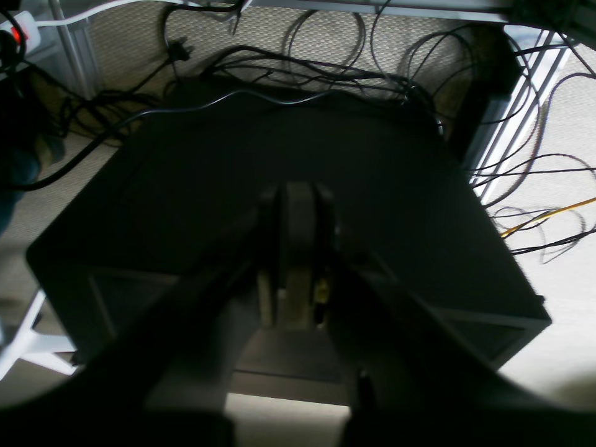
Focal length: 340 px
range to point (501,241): 13.4 inches
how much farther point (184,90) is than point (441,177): 5.6 inches
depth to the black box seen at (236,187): 14.5 inches
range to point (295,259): 3.6 inches
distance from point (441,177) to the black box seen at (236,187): 10.1 inches
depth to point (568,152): 26.4 inches
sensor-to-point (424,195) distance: 15.5 inches
